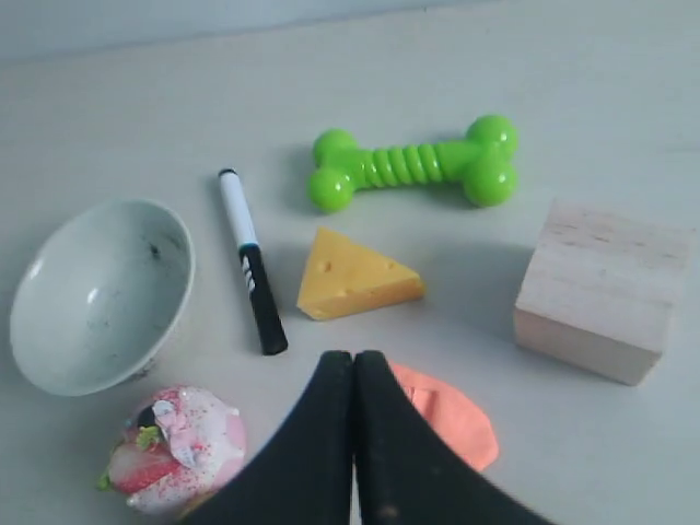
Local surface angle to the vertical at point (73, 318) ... 28 deg
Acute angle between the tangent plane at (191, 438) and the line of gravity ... 54 deg
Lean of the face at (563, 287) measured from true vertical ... 89 deg
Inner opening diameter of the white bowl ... 0.120 metres
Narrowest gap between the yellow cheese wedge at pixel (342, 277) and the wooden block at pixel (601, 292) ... 0.057 metres
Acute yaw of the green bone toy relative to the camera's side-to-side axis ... 7 deg
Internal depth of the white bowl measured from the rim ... 0.048 metres
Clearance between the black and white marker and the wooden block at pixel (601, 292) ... 0.134 metres
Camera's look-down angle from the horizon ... 61 deg
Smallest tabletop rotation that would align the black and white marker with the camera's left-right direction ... 71 deg
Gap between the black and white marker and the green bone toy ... 0.046 metres
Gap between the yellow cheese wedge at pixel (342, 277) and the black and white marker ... 0.020 metres
